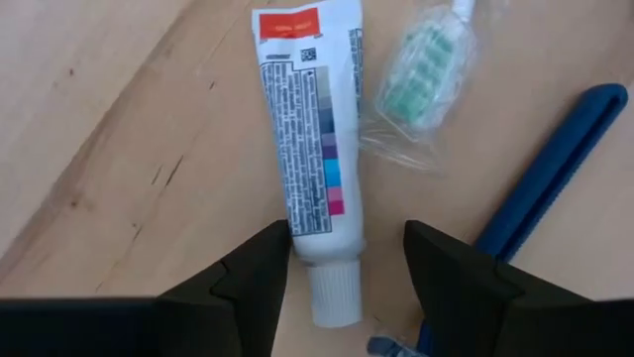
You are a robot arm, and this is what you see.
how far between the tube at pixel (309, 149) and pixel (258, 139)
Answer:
2.5 cm
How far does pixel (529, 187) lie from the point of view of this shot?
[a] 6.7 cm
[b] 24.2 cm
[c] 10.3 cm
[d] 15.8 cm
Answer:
c
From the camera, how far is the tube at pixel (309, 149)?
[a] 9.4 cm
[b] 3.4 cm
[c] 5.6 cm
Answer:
a
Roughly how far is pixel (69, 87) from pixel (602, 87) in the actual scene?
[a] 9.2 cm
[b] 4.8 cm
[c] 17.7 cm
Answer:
c
